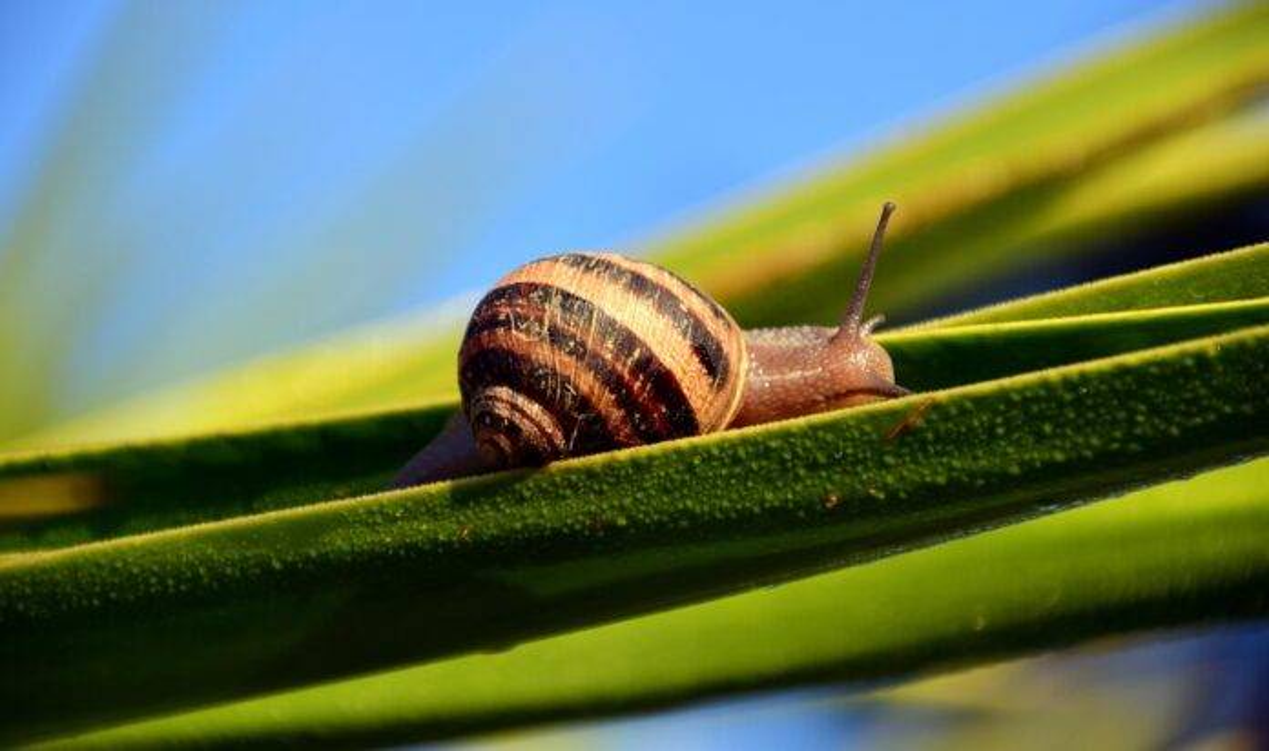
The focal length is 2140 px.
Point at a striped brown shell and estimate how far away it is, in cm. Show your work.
Location: (597, 360)
Endpoints: (462, 374), (742, 345)
Size in pixels = sqrt((742 - 462)**2 + (374 - 345)**2) = 281 px
Real size ~ 2.8 cm
Distance from the camera = focal length * real size / size in pixels = 2140 * 2.8 / 281 = 21.3 cm
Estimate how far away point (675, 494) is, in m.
0.163
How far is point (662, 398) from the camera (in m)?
0.212
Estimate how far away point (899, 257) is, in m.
0.244
